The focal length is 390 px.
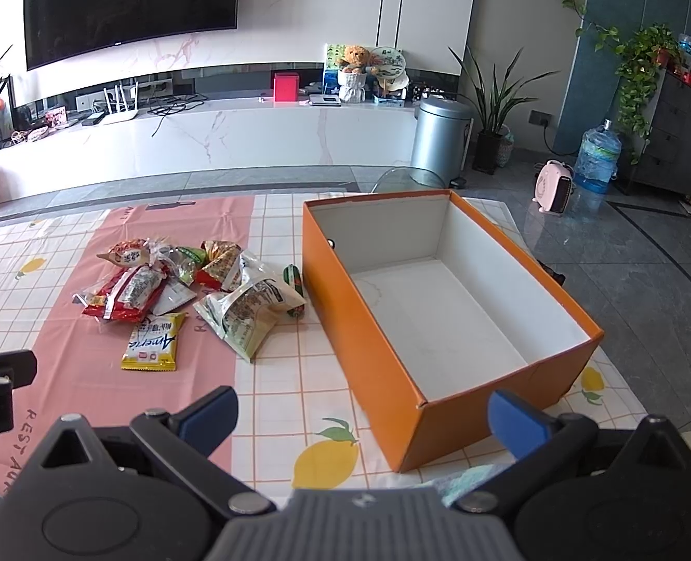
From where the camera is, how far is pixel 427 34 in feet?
5.652

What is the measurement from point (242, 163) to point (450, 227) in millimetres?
1498

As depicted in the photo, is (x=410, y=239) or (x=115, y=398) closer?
(x=115, y=398)

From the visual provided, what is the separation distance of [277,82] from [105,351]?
1.689 metres

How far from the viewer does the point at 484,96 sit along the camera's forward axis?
1.902 meters

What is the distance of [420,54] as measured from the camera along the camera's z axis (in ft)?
5.880

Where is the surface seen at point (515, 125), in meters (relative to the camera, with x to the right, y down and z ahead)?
(1.043, -0.982, 2.132)

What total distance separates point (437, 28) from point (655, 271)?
5.390 ft

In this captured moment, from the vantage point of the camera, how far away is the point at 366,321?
1.045ft

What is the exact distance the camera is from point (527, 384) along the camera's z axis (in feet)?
0.988

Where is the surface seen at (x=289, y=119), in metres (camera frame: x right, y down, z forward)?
(-0.266, -0.756, 1.707)

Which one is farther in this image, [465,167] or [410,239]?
[465,167]

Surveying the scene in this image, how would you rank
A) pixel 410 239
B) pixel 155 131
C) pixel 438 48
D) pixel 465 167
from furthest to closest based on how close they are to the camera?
1. pixel 465 167
2. pixel 438 48
3. pixel 155 131
4. pixel 410 239

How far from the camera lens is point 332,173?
181.3 cm

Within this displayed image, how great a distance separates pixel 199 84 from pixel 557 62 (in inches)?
82.05

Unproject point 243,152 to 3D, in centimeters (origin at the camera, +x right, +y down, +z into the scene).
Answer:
(-49.1, -61.7, 176.3)

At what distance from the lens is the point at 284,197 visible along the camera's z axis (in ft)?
2.338

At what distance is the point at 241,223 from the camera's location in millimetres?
623

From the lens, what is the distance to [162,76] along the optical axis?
5.465ft

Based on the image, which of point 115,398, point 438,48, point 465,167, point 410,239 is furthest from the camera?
point 465,167

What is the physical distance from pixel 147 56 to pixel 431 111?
4.754 feet

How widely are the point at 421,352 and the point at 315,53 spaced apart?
5.920ft

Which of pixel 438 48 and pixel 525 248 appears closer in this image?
pixel 525 248
